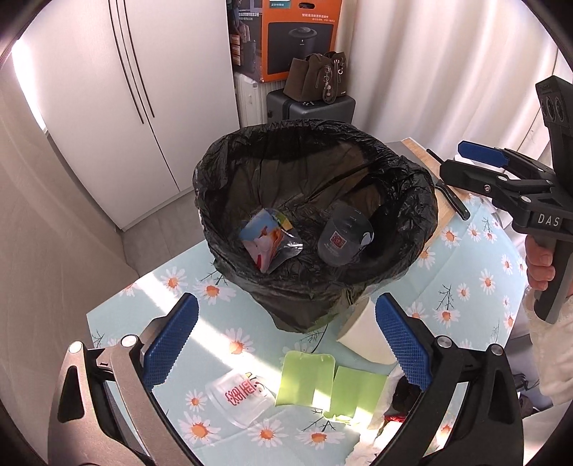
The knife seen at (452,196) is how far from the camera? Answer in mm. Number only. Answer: 414
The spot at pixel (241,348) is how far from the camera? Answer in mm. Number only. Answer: 290
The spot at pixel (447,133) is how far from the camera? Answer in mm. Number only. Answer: 644
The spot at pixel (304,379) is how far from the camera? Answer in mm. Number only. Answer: 261
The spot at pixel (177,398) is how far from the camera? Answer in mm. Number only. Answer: 238
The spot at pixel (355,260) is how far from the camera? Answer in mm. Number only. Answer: 310
